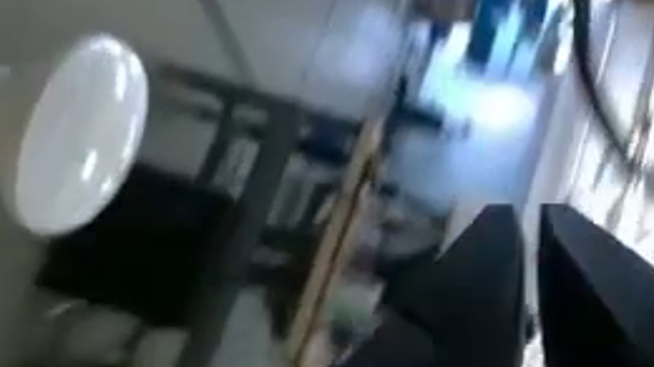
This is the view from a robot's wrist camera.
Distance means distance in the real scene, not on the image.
> How far apart, point to point, are the spot at [358, 96] and the spot at [127, 363]? Roughly is fine.
approximately 1.4 meters
> How far apart, point to point, are the spot at [167, 99] and the spot at [252, 21]? Roughly is fine.
approximately 0.7 meters
> How far apart, point to point, are the spot at [49, 26] and the spot at [197, 16]? Roughly is fine.
approximately 1.0 meters
> How far does the spot at [167, 99] lie from the point of view of this shot? Roughly is fine.
approximately 3.2 meters
